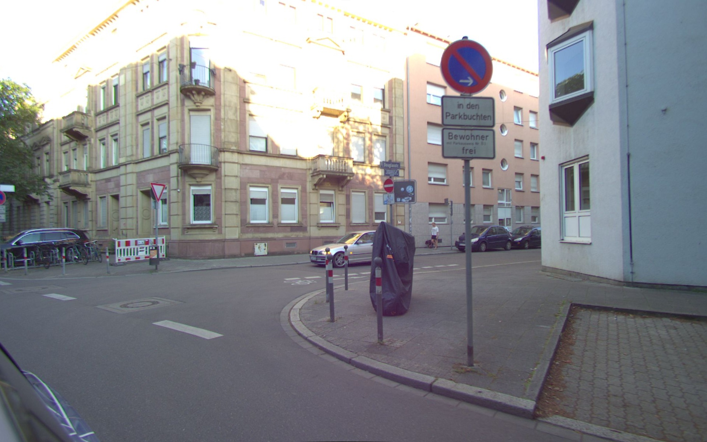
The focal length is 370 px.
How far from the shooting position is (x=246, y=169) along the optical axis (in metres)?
18.5

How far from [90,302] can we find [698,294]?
11990mm

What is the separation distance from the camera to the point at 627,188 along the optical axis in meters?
7.77

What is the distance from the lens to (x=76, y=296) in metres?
8.56

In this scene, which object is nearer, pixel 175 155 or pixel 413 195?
pixel 413 195

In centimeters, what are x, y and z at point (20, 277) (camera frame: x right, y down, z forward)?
(-1171, 202, 1312)

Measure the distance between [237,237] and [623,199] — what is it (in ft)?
49.9

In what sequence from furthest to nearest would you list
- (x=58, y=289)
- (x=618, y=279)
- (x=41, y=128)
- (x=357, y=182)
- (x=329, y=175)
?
(x=41, y=128), (x=357, y=182), (x=329, y=175), (x=58, y=289), (x=618, y=279)

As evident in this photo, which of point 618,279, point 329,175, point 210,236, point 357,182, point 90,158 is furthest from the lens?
point 90,158

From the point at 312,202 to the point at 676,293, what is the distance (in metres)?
15.7

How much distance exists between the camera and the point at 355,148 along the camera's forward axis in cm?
2218

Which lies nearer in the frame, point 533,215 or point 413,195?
point 413,195

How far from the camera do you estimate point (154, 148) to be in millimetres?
19210

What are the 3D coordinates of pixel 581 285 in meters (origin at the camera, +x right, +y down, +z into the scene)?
(5.14, 1.40, 8.07)

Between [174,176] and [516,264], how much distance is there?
15751mm

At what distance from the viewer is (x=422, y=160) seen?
24763mm

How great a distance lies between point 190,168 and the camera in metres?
16.9

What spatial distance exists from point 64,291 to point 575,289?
12.2 m

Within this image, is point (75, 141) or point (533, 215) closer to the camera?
point (75, 141)

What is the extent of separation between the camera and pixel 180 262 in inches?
668

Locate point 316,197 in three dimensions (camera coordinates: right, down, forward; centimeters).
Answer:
(-175, -119, 2031)

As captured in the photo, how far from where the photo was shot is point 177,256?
17550mm

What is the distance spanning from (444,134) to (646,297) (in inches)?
225
